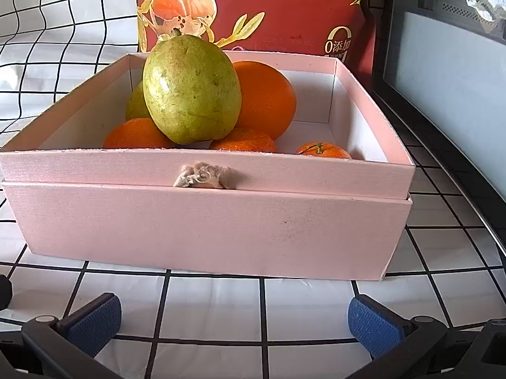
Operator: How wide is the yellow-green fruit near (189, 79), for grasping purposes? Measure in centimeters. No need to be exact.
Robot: 5
